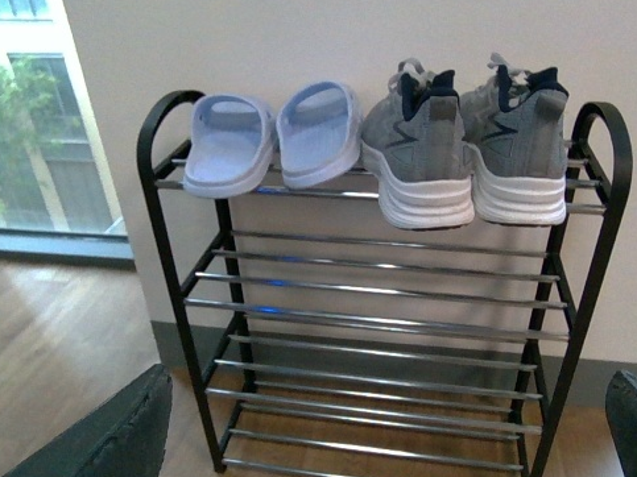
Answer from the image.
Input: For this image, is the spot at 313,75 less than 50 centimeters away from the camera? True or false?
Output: False.
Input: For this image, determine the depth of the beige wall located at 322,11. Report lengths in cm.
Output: 61.7 centimeters.
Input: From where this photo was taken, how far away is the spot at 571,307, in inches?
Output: 24.5 inches.
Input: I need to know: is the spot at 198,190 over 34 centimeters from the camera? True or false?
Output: True.
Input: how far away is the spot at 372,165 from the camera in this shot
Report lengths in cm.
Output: 52.3 centimeters.
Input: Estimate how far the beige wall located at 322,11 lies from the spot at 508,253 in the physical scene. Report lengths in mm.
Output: 402 millimeters.
